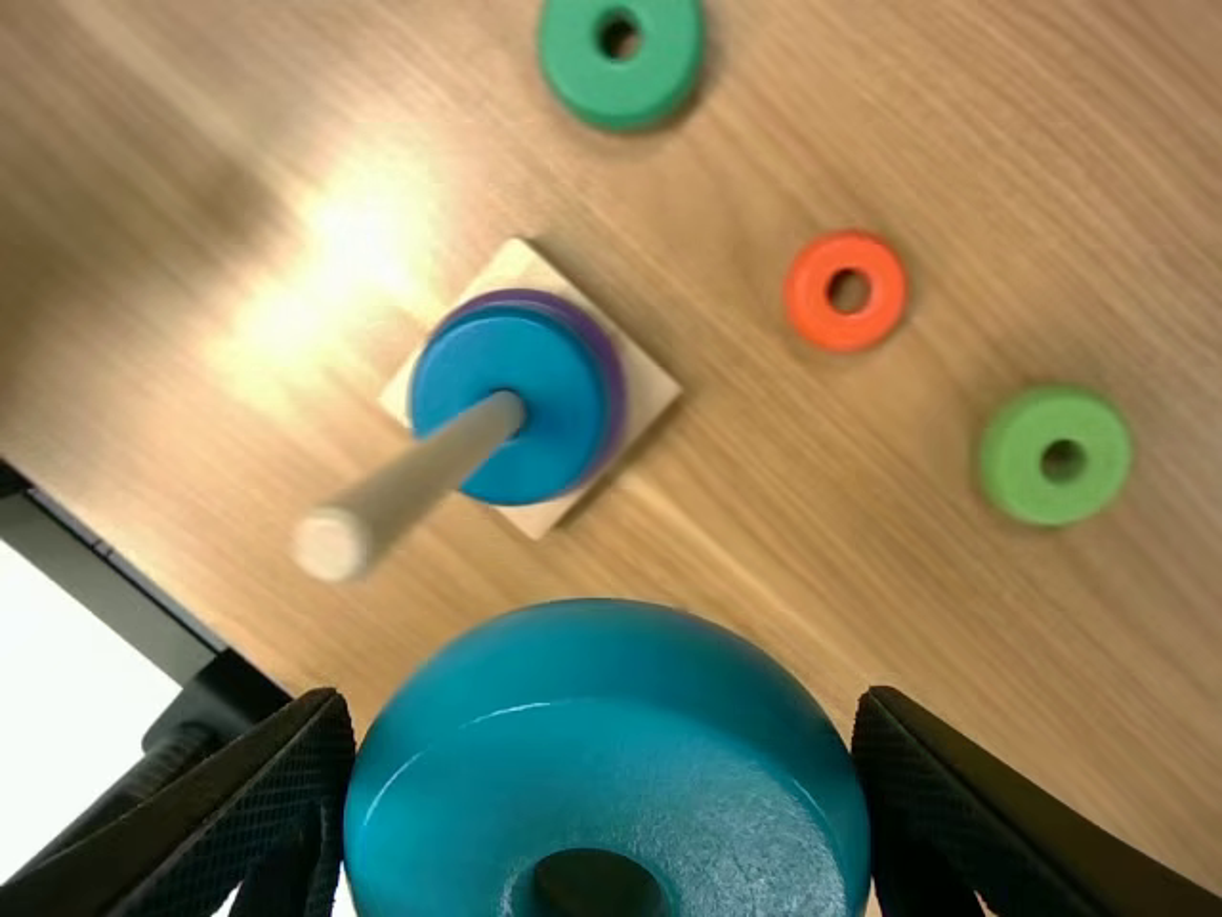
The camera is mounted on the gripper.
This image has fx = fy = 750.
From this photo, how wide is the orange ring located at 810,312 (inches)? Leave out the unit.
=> 1.6
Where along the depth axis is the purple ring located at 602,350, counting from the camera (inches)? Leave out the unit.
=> 9.9
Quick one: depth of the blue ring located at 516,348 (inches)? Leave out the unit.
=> 9.4
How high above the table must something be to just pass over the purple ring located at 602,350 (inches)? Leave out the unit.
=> 1.8
